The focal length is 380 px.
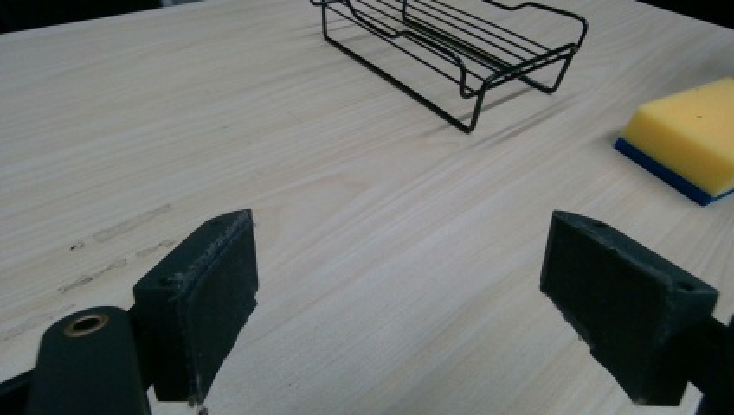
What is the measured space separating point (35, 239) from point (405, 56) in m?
0.31

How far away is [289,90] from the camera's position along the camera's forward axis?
30.4cm

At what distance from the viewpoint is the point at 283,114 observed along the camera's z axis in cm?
28.1

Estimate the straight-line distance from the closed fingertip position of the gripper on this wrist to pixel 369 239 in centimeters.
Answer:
9.3

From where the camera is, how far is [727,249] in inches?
8.28

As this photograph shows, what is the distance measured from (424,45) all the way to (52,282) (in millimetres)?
345

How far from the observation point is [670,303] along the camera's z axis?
63 millimetres

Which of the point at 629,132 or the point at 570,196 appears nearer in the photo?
the point at 570,196

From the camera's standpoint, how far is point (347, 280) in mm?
186

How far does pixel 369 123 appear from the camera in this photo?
0.911 feet

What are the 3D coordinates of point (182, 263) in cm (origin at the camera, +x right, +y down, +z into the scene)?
(-3.4, 1.1, 7.0)

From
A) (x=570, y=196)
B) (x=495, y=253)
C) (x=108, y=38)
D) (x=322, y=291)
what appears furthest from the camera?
(x=108, y=38)

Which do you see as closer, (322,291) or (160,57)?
(322,291)

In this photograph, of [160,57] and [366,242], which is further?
[160,57]

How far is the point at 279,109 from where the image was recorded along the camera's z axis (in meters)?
0.28

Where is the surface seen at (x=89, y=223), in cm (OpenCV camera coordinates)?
(-15.0, 0.9, 20.2)

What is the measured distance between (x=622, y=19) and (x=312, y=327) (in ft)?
1.71

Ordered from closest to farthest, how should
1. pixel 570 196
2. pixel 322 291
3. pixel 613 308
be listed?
1. pixel 613 308
2. pixel 322 291
3. pixel 570 196

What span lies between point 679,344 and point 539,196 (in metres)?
0.18

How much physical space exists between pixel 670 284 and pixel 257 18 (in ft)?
1.43

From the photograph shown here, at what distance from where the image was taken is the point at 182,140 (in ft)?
0.84

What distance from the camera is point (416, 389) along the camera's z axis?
15.2 centimetres

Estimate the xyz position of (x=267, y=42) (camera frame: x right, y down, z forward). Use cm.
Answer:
(-9.5, -16.1, 36.4)

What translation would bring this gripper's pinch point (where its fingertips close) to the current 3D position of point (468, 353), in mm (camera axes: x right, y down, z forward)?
(34, 58, 51)

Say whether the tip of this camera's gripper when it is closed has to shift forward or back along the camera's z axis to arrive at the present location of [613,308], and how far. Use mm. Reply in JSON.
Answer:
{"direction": "back", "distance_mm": 37}

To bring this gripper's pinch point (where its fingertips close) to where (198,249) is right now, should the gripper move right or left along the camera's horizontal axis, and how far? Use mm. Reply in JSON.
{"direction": "left", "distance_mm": 44}

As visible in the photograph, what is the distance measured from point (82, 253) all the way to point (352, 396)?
0.505 feet
